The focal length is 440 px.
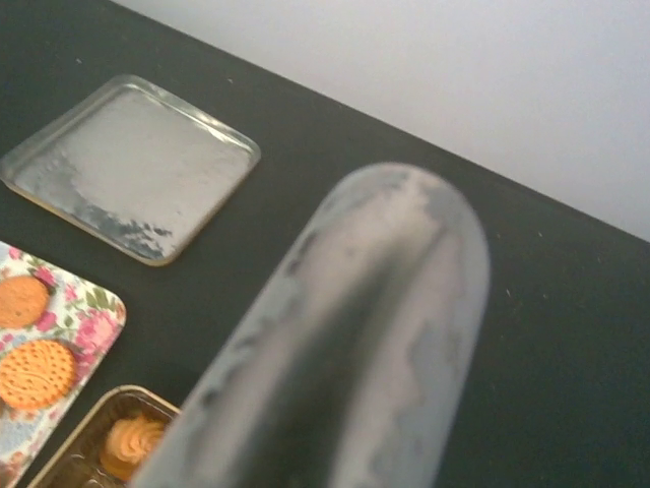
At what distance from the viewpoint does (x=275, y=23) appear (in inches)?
21.21

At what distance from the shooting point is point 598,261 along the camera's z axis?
525 mm

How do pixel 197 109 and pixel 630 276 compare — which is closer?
pixel 197 109

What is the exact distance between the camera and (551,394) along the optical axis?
0.41 metres

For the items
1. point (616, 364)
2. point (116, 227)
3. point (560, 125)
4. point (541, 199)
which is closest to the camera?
point (116, 227)

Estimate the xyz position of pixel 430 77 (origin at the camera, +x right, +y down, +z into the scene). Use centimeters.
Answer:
(12.5, -19.7, 52.5)

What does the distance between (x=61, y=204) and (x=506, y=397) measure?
43.0cm

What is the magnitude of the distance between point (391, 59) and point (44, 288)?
43.4 cm

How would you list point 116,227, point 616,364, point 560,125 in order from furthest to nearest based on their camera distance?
point 560,125
point 616,364
point 116,227

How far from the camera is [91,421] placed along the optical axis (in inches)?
10.07

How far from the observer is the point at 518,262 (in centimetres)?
49.0

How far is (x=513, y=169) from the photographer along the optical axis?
57.6 centimetres

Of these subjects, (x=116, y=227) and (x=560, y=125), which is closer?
(x=116, y=227)

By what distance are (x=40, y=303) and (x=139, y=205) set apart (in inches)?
4.72

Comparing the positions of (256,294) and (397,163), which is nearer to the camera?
(256,294)

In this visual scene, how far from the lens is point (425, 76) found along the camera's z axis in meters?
0.53

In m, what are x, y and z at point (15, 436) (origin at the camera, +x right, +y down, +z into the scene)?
(-0.202, 0.126, 0.278)

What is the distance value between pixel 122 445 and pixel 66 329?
0.11m

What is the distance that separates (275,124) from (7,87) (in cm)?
28.2

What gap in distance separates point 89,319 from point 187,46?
382 millimetres

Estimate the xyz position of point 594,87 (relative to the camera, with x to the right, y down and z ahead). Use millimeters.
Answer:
(286, -166, 471)

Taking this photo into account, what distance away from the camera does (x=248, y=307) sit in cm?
37.6

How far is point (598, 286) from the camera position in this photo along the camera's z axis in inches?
19.74
